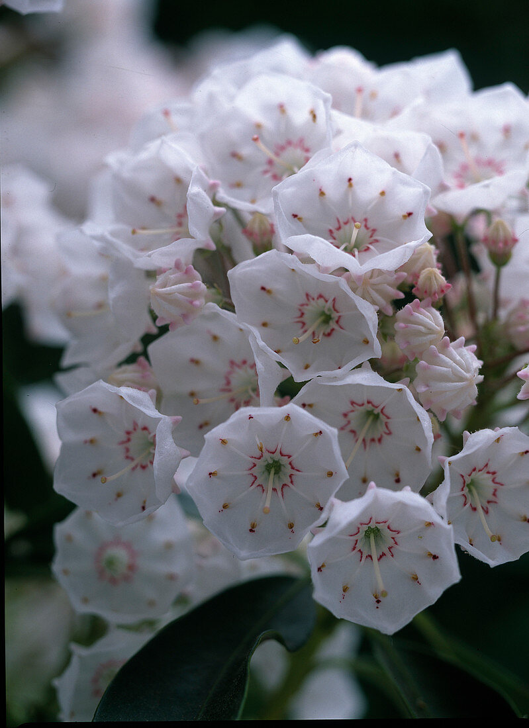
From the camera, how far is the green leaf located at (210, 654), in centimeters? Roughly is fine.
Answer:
It's 17cm away.
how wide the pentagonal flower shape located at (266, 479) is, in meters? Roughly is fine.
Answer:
It's about 0.02m across.
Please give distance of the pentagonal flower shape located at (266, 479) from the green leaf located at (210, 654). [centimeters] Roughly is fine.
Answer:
My estimate is 3cm.
